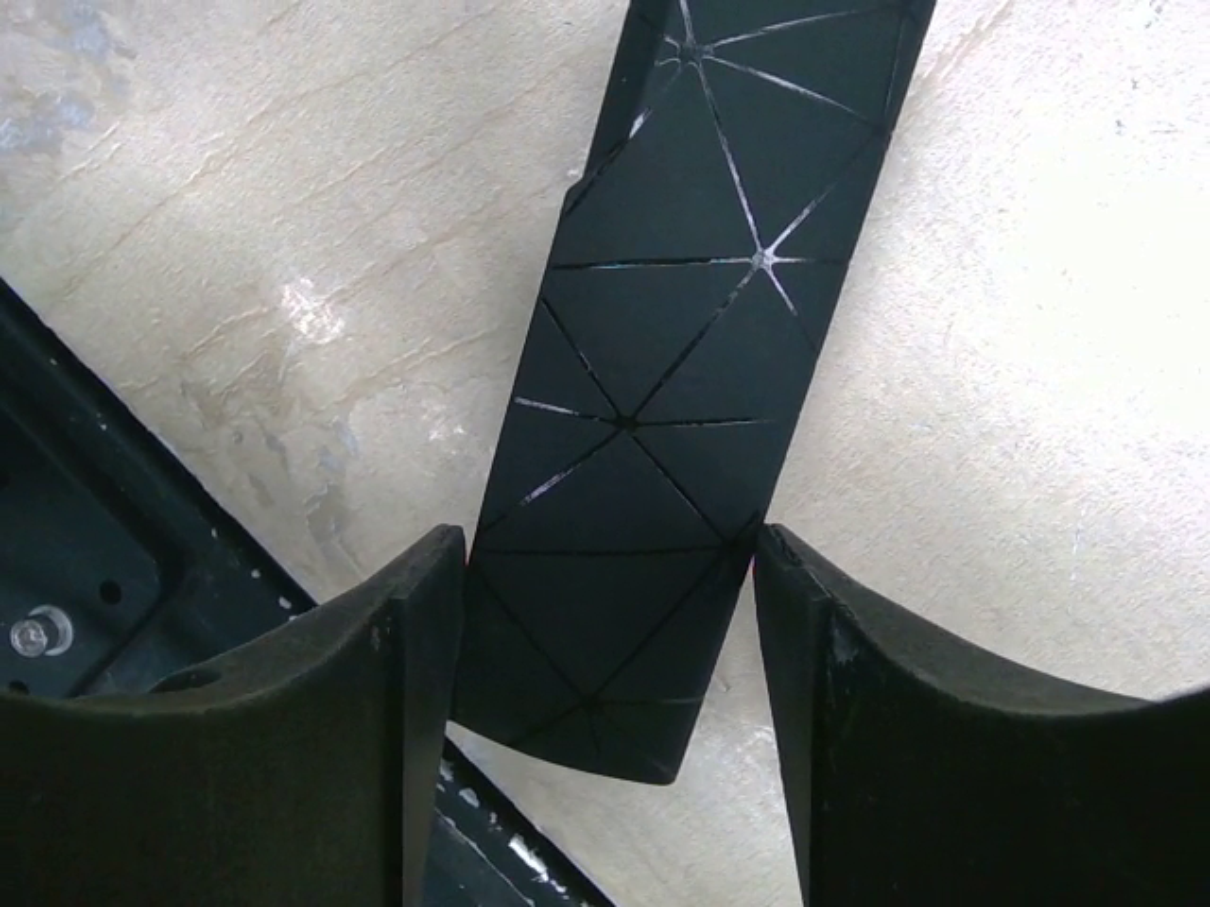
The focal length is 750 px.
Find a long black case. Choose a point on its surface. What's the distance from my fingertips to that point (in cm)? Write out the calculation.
Where the fingertips would meet: at (611, 542), depth ≈ 15.0 cm
Long black case: at (683, 380), depth ≈ 13.6 cm
Forward = object depth - fingertip depth = 13.6 - 15.0 = -1.4 cm
Right of the fingertips ≈ 1.3 cm
Down from the fingertips ≈ -3.1 cm
Straight-line distance = √(forward² + right² + down²) = √((-1.4)² + 1.3² + (-3.1)²) = 3.6 cm
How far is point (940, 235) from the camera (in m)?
0.16
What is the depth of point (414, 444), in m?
0.18
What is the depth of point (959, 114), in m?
0.16
